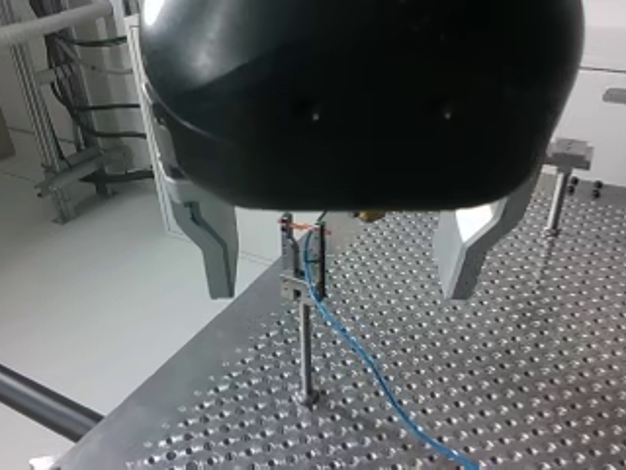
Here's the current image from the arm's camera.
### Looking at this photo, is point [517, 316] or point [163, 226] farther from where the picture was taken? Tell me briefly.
Point [163, 226] is further.

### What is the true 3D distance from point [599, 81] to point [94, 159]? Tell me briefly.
Approximately 5.6 ft.

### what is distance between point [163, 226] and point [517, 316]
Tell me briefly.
Roughly 5.7 ft.

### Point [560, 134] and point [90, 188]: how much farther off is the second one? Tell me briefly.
Point [90, 188] is 3.7 ft farther back.

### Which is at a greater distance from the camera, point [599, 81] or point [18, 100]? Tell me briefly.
I think point [18, 100].

